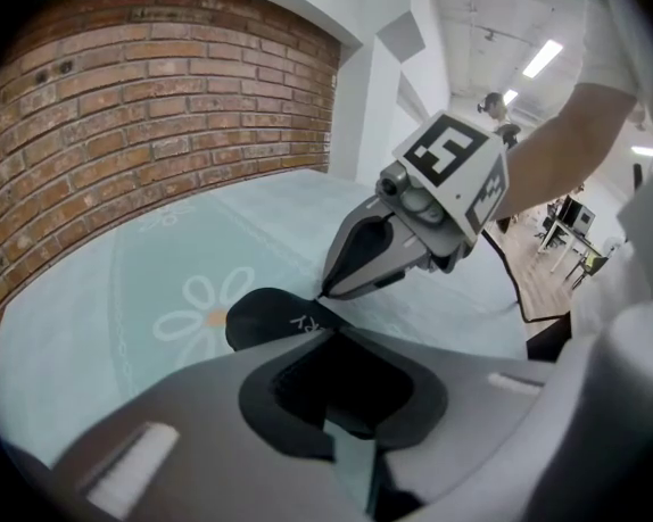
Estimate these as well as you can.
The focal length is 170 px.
the spot at pixel (393, 102) vs the case at (263, 317), which is further away
The spot at pixel (393, 102).

Estimate the camera's range to the spot at pixel (336, 195). Roughly is fine.
Approx. 483 millimeters.

Camera-to-spot at pixel (259, 163) range? Roughly is fine.
Approx. 598 millimeters.

Length of the straight line joining the spot at pixel (385, 290) and the spot at pixel (246, 268)? Roughly is fine.
Approx. 198 millimeters.

What's nearer the camera in this picture, the spot at pixel (328, 107) or the spot at pixel (246, 268)?
The spot at pixel (246, 268).

Does the spot at pixel (261, 334) appear closer to the camera than the spot at pixel (385, 290) in this picture?
Yes.

Distance of the case at (263, 317) relative to the spot at pixel (261, 334)? Roughly is fine.
Approx. 13 millimeters.

